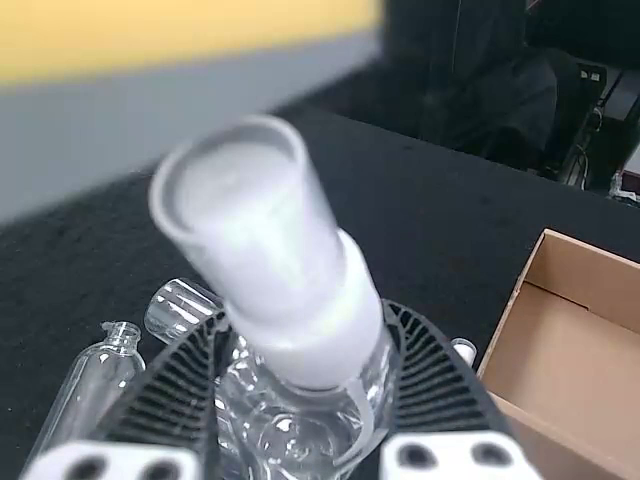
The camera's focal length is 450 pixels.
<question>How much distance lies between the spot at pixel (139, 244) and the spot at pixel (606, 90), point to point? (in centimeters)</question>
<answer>Best guess: 156.8 cm.</answer>
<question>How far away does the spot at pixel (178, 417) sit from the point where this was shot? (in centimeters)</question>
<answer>8.9 cm.</answer>
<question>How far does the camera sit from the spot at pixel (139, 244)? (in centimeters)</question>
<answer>It's about 35.3 cm away.</answer>
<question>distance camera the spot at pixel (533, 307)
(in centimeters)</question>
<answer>Depth: 31.6 cm.</answer>
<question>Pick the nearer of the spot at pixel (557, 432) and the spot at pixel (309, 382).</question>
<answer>The spot at pixel (309, 382).</answer>
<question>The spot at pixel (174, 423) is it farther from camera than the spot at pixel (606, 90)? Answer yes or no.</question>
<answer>No</answer>
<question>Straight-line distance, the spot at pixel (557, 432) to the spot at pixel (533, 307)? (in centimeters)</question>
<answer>I'd say 12.0 cm.</answer>
